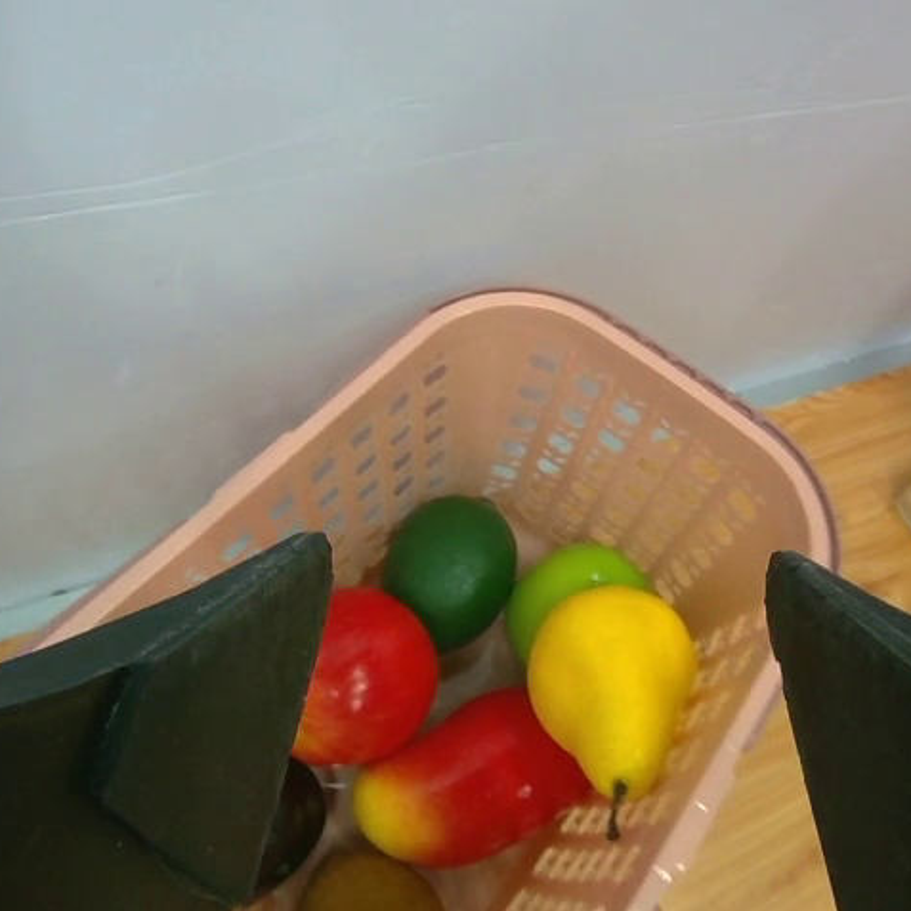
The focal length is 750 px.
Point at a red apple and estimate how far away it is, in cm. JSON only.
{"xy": [381, 669], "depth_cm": 32.1}
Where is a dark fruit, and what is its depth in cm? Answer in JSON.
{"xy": [300, 818], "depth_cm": 31.6}
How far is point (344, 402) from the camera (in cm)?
28.7
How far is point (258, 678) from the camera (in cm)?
11.3
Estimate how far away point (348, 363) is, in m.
0.346
